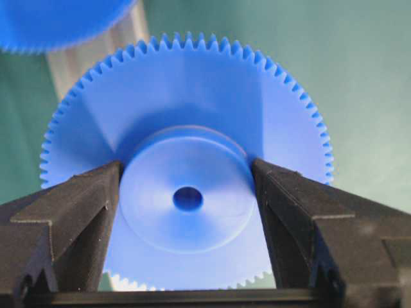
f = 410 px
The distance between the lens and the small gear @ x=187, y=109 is 15.6 cm.
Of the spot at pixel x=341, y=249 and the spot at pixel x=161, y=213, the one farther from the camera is the spot at pixel x=161, y=213.
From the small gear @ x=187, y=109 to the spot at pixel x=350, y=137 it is 18.4 cm.
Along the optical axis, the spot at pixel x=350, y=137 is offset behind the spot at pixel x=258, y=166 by 14.7 cm.
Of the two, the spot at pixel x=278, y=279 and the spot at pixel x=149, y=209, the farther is the spot at pixel x=149, y=209.
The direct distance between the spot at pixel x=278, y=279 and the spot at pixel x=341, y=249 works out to 5.1 cm.
